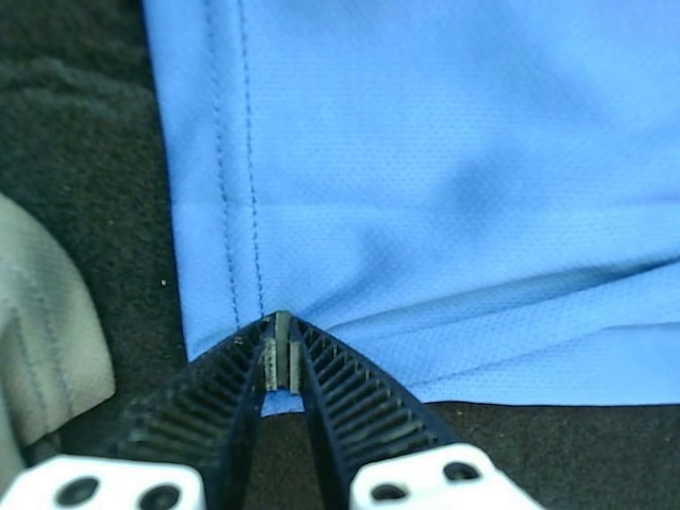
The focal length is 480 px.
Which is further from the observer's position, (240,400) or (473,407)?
(473,407)

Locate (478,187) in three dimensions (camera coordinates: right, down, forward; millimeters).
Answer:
(37, -15, 118)

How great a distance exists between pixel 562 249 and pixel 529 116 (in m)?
0.033

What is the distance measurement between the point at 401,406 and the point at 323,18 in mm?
87

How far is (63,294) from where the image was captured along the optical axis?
0.408ft

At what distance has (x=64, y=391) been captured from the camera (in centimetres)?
12.6

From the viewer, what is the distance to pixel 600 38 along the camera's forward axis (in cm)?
11.2

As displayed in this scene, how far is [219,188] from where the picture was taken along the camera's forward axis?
0.387 ft

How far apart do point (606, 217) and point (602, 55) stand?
0.123 feet

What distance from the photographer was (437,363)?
0.122 meters

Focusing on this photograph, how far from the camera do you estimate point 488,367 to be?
0.124 metres

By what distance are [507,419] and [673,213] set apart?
6.7cm

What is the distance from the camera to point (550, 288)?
12.2 centimetres

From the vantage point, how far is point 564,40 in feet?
0.367

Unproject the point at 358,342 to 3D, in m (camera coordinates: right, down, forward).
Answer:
(0.008, 0.024, 0.125)
